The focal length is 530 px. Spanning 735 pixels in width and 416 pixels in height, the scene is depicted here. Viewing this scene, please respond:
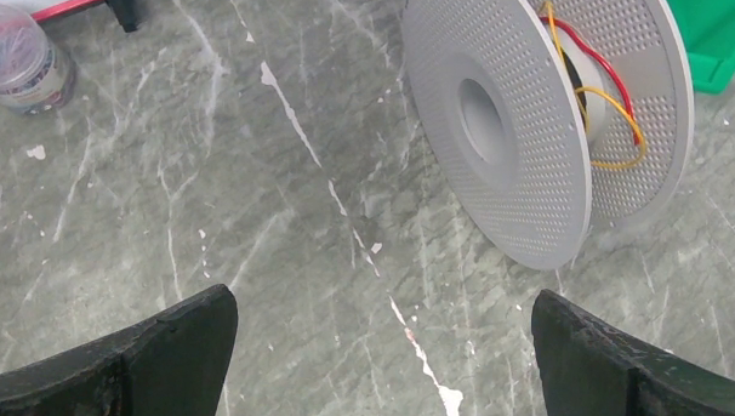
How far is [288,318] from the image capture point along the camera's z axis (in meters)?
0.382

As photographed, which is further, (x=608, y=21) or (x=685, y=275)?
(x=685, y=275)

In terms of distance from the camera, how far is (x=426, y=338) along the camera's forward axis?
0.383 meters

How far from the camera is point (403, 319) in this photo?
1.266ft

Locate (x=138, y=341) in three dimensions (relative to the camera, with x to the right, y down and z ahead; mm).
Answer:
(-43, 26, 102)

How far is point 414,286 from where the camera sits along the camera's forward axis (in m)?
0.393

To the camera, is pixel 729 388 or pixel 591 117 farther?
pixel 591 117

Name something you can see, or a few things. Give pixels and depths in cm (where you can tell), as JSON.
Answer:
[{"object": "small clear jar", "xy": [6, 56]}, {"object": "grey perforated spool", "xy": [503, 110], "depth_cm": 28.6}]

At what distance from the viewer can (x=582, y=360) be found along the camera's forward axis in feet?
0.332

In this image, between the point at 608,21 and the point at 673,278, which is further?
the point at 673,278

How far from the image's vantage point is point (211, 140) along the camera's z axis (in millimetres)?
415

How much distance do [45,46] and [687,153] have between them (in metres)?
0.411

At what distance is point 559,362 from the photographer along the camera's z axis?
0.117 metres

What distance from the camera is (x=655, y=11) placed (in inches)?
9.46

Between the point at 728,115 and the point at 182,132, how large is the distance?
1.533ft

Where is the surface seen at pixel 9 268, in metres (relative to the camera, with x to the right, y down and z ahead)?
(-0.251, 0.043, 0.381)

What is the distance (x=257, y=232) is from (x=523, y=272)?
0.206m

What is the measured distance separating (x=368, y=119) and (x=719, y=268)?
0.316 m
